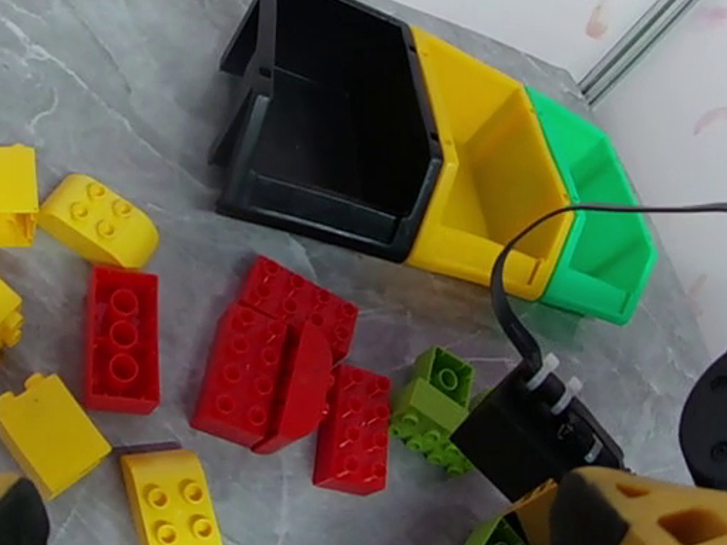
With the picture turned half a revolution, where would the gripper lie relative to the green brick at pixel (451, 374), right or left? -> right
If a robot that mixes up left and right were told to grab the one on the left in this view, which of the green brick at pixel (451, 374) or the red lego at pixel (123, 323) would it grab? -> the green brick
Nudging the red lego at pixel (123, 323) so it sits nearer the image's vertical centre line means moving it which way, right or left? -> right
